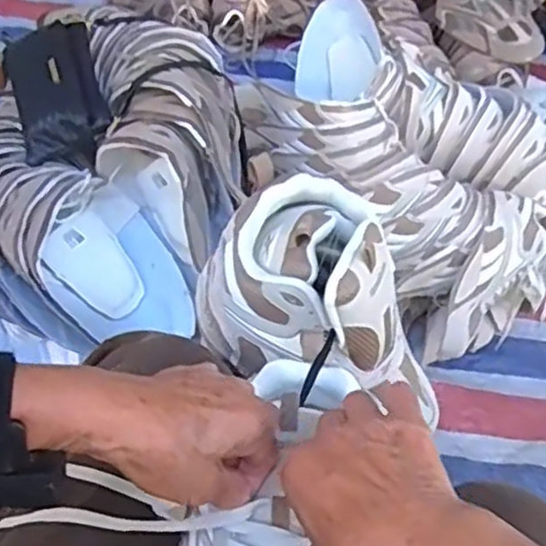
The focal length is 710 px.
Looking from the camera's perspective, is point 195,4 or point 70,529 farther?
point 195,4

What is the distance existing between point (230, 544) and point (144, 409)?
114mm

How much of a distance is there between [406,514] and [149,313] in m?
0.620

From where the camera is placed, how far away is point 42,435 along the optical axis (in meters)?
0.317

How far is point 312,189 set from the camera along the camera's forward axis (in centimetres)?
55.0

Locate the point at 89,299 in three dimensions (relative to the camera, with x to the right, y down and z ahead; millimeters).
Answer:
(-225, 32, 851)

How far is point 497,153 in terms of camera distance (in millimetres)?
1016

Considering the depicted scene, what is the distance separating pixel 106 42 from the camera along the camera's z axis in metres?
0.961

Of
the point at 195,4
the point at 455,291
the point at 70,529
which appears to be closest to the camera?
the point at 70,529

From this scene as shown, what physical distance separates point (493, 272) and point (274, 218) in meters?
0.475

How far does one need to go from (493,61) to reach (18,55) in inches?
34.97

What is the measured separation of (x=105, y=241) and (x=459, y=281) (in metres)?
0.453

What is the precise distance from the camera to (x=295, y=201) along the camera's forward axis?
0.548m

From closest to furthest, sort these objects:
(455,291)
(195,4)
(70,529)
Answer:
(70,529) < (455,291) < (195,4)

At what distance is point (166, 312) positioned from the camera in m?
0.891

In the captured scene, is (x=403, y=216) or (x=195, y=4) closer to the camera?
(x=403, y=216)

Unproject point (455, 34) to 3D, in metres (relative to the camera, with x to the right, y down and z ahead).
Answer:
(0.354, -0.470, 1.421)

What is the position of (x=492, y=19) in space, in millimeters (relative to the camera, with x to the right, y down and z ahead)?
(412, -482, 1375)

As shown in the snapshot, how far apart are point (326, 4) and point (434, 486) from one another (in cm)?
100.0

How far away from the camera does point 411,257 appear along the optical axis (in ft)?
3.053

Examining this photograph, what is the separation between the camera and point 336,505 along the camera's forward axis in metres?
0.321

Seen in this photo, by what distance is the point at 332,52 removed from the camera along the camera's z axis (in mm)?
1149

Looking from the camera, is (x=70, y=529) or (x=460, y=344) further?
(x=460, y=344)
